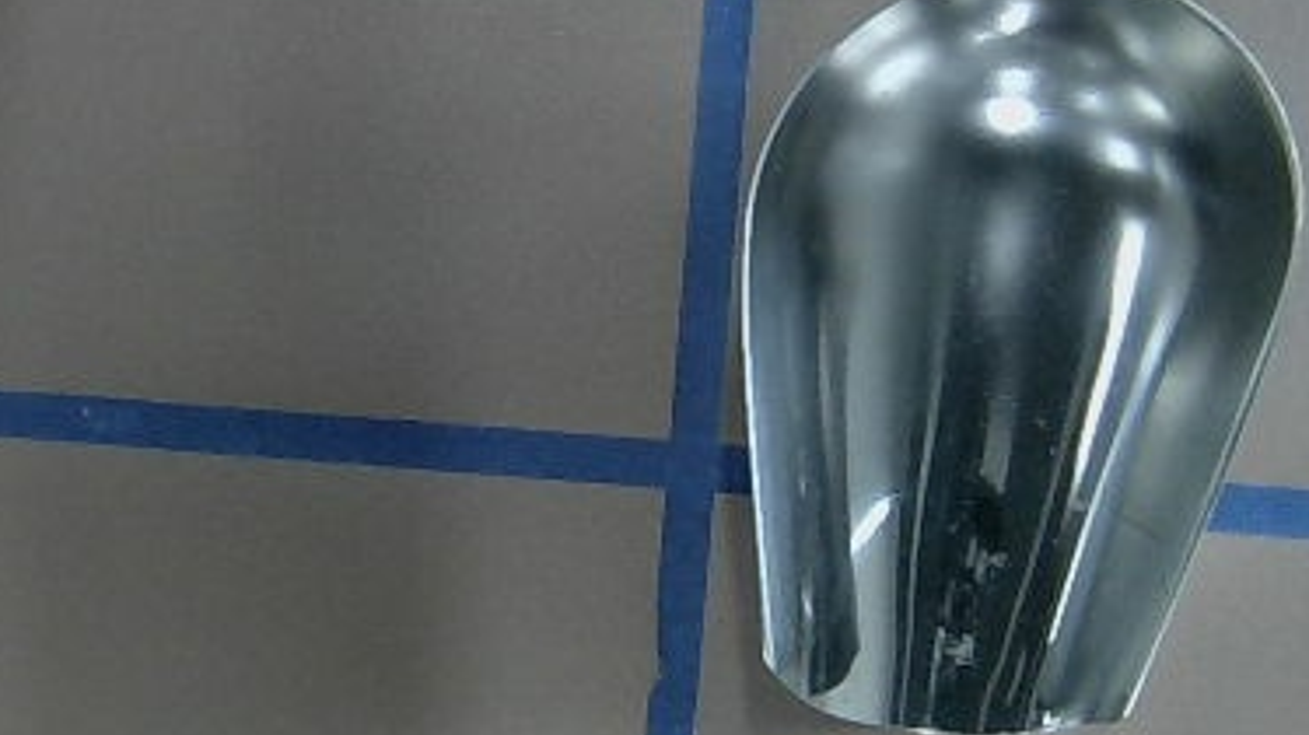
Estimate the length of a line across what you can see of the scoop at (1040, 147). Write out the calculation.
Actual span ≈ 9.2 cm
Endpoints: (761, 147), (1293, 147)
Span in pixels = 1293 - 761 = 532 px
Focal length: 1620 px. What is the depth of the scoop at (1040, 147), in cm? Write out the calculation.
Distance from the camera = focal length · actual span / span in pixels = 1620 · 9.2 / 532 = 28.0 cm
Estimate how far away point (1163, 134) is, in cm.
28.5
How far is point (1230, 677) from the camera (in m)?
0.325
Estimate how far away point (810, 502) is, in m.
0.310
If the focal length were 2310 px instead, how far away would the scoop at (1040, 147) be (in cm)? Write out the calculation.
Distance from the camera = focal length · actual span / span in pixels = 2310 · 9.2 / 532 = 39.9 cm
